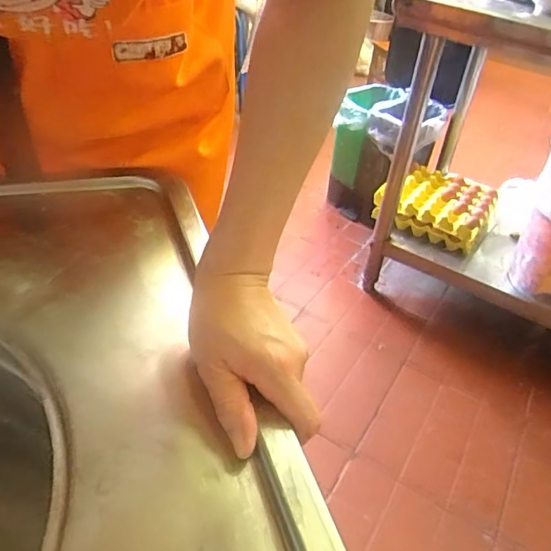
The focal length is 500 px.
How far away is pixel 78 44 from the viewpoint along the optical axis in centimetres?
39.4

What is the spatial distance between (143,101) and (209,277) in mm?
215

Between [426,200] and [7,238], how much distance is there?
1.090 meters

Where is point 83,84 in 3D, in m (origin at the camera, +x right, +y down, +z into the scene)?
(-0.163, -0.163, 0.425)

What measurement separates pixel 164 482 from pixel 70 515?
0.154ft

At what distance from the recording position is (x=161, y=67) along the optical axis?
43.4 cm

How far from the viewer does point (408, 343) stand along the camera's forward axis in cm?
124.0

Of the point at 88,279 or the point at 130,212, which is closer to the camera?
the point at 88,279

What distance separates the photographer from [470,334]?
4.281 ft

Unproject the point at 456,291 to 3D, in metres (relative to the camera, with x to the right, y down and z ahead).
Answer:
(0.512, 0.043, 1.376)

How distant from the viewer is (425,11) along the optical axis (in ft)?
3.156

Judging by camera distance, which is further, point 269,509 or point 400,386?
point 400,386

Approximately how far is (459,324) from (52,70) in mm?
1189

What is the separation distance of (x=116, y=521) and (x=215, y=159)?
1.303 ft

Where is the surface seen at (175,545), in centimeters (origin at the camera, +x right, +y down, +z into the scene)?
(-5.0, 13.5, 25.9)

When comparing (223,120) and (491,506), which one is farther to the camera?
(491,506)

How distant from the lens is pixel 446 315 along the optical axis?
1.363 meters

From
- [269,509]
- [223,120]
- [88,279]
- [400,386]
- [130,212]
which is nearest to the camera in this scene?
[269,509]

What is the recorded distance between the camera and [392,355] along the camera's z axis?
1236 mm

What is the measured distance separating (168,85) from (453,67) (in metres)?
1.288

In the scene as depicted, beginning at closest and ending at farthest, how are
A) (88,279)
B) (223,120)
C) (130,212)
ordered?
(88,279)
(130,212)
(223,120)

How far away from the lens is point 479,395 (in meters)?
1.118

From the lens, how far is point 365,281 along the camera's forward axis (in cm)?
135.6
